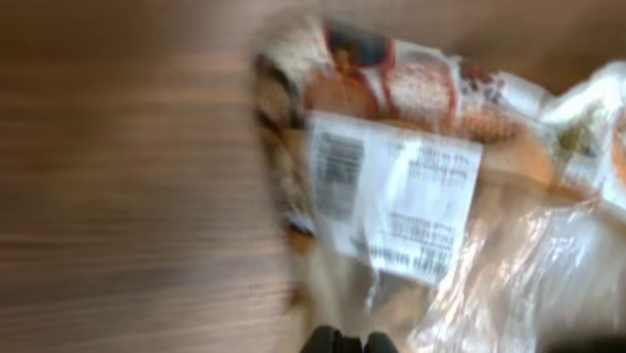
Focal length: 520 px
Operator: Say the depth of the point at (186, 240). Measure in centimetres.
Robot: 18.7 centimetres
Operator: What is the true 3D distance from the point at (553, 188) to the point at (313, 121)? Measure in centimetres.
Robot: 9.7 centimetres
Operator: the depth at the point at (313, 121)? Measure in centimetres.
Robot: 17.2 centimetres
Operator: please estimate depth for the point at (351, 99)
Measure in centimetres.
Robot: 17.1 centimetres
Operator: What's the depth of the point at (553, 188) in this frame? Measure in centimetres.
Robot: 19.2 centimetres
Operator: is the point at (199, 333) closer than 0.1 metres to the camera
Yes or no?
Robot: No
